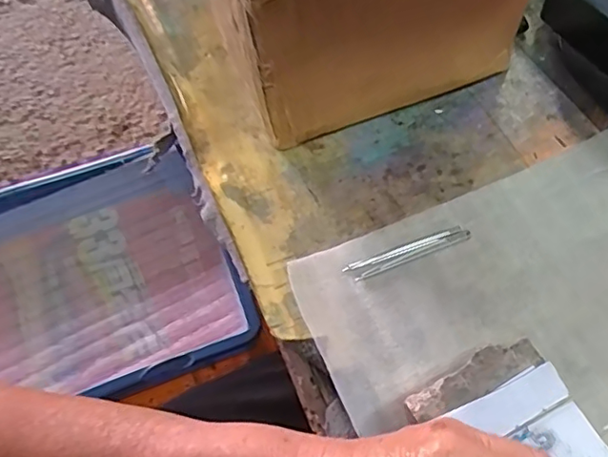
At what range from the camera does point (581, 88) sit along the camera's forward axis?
46.3 cm

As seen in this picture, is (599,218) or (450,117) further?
(450,117)

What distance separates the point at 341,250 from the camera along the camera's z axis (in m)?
0.426

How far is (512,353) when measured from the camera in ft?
1.105

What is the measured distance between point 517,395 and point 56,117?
1.066 meters

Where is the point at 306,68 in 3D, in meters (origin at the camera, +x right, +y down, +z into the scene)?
(0.004, -0.107, 0.393)

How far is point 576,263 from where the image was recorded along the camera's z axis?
39.9 cm

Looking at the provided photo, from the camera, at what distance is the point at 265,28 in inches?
14.00

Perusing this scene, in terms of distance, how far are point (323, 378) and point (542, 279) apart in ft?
0.574

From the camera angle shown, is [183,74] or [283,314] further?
[183,74]

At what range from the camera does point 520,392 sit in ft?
1.057

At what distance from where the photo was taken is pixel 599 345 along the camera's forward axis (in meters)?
0.369

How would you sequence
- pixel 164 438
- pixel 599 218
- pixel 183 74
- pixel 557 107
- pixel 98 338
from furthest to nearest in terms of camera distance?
pixel 98 338 → pixel 183 74 → pixel 557 107 → pixel 599 218 → pixel 164 438

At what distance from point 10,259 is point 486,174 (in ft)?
1.905

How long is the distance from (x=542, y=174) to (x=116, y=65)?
99.7 centimetres

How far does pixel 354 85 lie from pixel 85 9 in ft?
3.330

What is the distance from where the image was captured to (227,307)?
696 mm

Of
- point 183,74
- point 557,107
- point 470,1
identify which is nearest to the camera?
point 470,1

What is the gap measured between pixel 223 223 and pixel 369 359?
16.0cm

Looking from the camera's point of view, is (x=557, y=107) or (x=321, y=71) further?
(x=557, y=107)

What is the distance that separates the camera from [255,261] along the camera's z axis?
424 millimetres

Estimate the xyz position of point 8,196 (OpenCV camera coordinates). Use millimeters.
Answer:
(-332, -35, 724)

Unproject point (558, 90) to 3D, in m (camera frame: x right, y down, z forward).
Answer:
(0.222, -0.121, 0.471)
